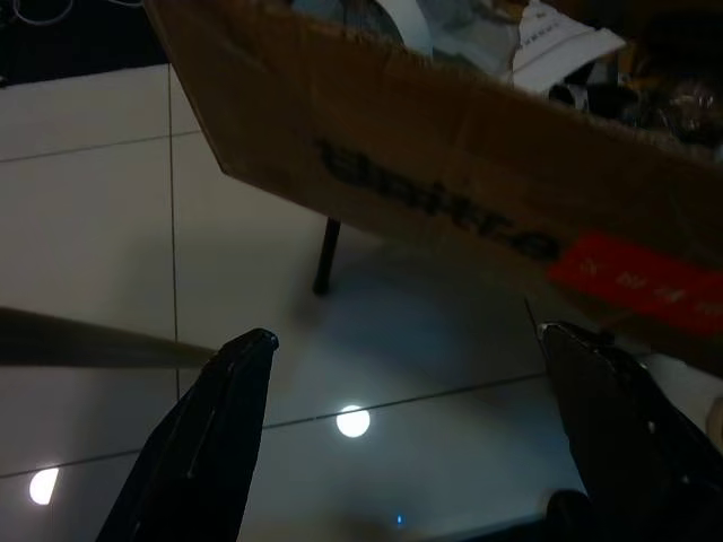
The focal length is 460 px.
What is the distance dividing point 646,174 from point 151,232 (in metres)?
0.80

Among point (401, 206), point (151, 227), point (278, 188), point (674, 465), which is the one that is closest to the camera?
point (674, 465)

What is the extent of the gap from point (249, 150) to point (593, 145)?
0.26 metres

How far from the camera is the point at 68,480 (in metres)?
0.66

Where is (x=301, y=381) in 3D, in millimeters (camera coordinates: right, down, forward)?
(-103, 171, 724)

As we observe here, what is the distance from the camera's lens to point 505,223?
0.934ft

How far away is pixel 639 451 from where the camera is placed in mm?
73

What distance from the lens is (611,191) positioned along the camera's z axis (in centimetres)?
21.8

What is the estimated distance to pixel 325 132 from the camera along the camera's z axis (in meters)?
0.29

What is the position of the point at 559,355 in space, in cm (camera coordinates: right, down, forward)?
(4.3, 1.9, 10.3)

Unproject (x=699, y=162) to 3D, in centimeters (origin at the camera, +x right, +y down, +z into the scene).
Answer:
(13.4, -4.5, 18.5)

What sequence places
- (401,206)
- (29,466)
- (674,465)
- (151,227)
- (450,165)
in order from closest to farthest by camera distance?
(674,465)
(450,165)
(401,206)
(29,466)
(151,227)

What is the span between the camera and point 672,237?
228mm

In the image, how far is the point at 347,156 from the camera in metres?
0.30

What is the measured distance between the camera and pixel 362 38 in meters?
0.21

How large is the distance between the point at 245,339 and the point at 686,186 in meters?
0.20

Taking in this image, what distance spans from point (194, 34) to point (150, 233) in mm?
629

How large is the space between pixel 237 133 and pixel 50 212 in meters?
0.68

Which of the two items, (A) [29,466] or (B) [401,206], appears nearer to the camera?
(B) [401,206]

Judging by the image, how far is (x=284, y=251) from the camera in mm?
809

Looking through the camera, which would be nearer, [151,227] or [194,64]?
[194,64]

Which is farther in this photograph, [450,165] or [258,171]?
[258,171]

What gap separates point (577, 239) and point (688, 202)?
6.7 centimetres
